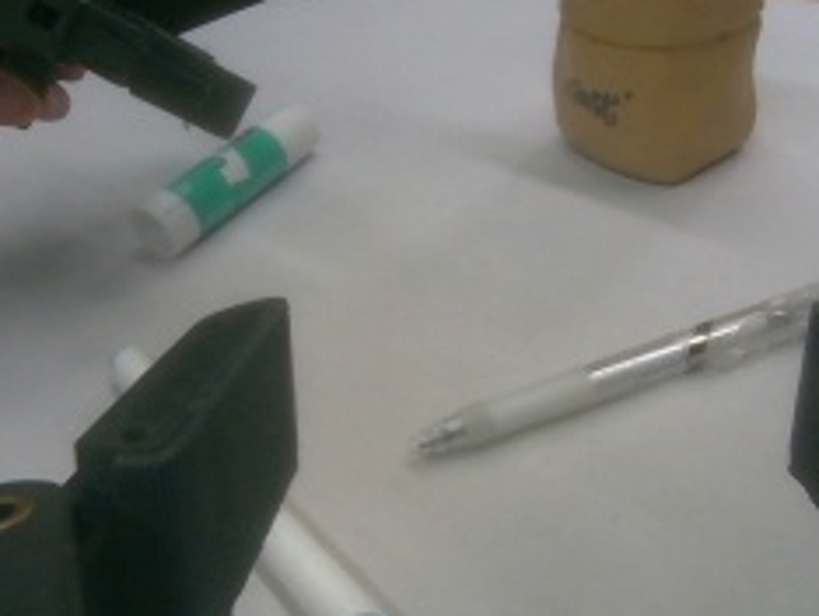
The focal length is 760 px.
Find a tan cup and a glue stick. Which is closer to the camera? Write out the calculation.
Tan cup: pixel (659, 29), depth ≈ 26.8 cm
Glue stick: pixel (243, 169), depth ≈ 33.3 cm
Compare the depths: 26.8 < 33.3
Answer: tan cup
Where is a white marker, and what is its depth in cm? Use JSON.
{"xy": [323, 596], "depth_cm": 17.7}
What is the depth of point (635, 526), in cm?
18.9
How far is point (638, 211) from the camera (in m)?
0.297
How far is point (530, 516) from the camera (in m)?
0.195
